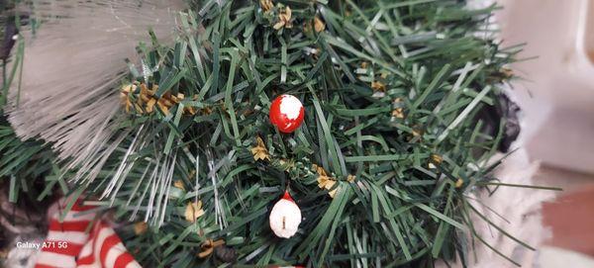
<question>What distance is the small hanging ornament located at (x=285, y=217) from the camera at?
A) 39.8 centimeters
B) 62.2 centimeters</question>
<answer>A)</answer>
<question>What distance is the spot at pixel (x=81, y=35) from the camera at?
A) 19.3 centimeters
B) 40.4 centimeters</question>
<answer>B)</answer>
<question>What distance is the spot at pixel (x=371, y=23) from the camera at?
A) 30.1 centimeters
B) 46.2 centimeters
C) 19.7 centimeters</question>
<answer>B)</answer>
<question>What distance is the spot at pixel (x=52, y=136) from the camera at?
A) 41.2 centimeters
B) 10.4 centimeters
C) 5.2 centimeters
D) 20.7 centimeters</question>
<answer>A)</answer>
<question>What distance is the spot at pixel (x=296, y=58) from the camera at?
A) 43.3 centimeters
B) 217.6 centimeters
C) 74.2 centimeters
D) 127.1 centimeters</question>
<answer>A)</answer>
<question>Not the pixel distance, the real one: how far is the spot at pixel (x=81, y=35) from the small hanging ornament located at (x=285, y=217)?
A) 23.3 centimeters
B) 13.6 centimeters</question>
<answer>B)</answer>
